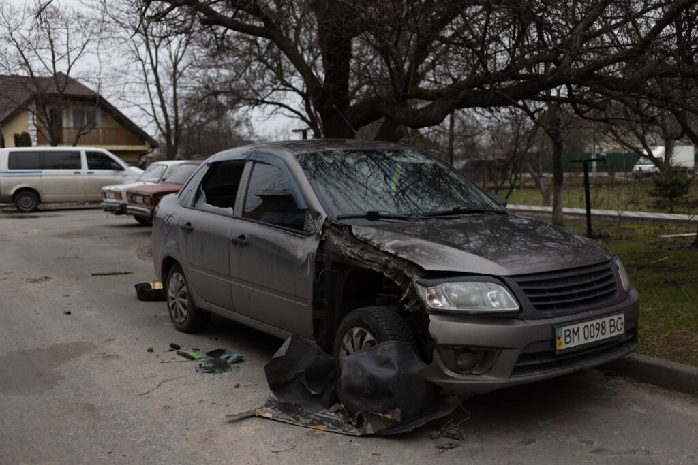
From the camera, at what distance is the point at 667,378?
526 centimetres

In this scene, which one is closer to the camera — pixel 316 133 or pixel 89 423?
pixel 89 423

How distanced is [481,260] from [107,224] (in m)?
16.3

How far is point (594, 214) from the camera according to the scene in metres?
17.7

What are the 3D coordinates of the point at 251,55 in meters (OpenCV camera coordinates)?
(-2.44, -4.46, 18.94)

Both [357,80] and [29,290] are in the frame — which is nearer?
[29,290]

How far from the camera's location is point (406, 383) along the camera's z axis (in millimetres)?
4395

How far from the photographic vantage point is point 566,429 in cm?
459

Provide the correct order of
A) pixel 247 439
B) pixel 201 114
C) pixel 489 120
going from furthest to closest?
pixel 201 114 → pixel 489 120 → pixel 247 439

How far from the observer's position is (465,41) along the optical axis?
30.0ft

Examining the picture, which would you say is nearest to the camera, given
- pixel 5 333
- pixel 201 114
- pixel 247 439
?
pixel 247 439

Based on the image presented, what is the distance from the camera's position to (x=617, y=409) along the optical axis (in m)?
4.93

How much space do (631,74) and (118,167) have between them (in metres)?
19.1

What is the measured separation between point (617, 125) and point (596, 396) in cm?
621

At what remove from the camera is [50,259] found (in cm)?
1266

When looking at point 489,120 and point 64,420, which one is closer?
point 64,420

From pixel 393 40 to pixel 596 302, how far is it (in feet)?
17.3

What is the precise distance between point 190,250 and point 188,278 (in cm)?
28

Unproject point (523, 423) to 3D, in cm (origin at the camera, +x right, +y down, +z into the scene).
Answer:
(109, 119, 469)

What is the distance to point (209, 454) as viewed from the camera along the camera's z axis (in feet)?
14.0

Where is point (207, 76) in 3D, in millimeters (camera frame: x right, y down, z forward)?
(-4814, -5313, 25609)

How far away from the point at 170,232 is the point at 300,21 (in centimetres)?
484

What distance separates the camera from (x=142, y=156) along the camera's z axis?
4884 cm
